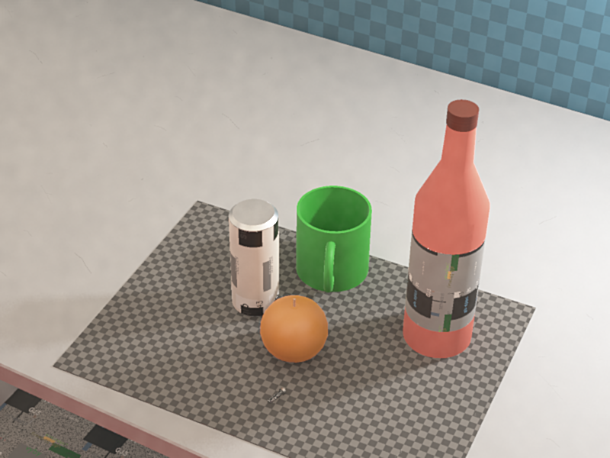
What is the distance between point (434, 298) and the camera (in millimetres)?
1233

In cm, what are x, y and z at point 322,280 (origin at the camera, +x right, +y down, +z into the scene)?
(2.0, 5.9, 135.6)

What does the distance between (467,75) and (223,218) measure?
47.2 cm

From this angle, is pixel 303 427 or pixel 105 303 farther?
pixel 105 303

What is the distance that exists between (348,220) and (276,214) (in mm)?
156

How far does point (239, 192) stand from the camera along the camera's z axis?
150.7 cm

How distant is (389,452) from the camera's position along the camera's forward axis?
1.19 m

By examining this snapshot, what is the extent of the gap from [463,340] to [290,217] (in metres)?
0.30

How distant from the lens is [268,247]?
1.27 meters

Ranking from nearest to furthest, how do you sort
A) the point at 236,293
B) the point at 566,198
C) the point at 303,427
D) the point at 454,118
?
the point at 454,118, the point at 303,427, the point at 236,293, the point at 566,198

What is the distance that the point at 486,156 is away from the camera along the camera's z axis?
1572 mm

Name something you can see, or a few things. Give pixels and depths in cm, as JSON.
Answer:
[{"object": "mug", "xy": [333, 250], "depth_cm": 130.5}, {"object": "bottle", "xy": [447, 243], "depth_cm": 118.2}]

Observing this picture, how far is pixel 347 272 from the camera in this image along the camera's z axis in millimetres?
1350

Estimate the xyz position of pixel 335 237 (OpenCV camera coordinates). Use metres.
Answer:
(0.034, 0.010, 1.312)

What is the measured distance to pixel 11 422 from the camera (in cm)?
240.0

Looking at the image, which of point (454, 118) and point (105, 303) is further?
point (105, 303)

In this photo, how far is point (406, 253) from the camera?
142.1 centimetres

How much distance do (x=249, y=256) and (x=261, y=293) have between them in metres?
0.06
